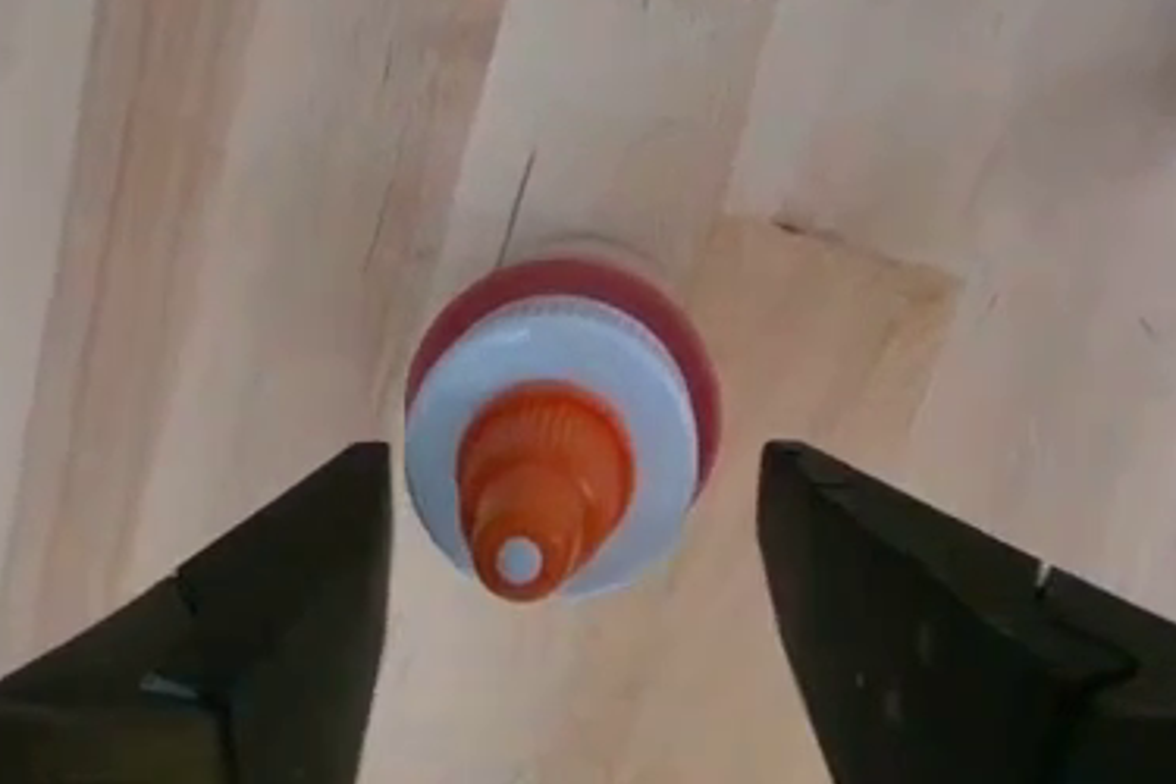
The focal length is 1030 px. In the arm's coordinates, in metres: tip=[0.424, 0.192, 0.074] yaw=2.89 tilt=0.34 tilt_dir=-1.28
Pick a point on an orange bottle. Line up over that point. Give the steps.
Orange bottle: at (553, 456)
Where the gripper would land: (598, 495)
Gap right in the picture ≈ -0.002 m
Gap up in the picture ≈ 0.010 m
Picture right, in the arm's axes = (cos(yaw), sin(yaw)) = (cos(2.89), sin(2.89)) = (-0.969, 0.249)
Picture up, in the arm's axes = (-sin(yaw), cos(yaw)) = (-0.249, -0.969)
Move = gap right * picture right + gap up * picture up = -0.002 * (-0.969, 0.249) + 0.010 * (-0.249, -0.969) = (-0.001, -0.010) m
New position = tip + move = (0.424, 0.192) + (-0.001, -0.010) = (0.423, 0.182) m
Distance to move = sqrt((-0.001)^2 + (-0.010)^2) = 0.010 m
Lined up to begin with (within 0.02 m)? 0.010 < 0.02, so yes
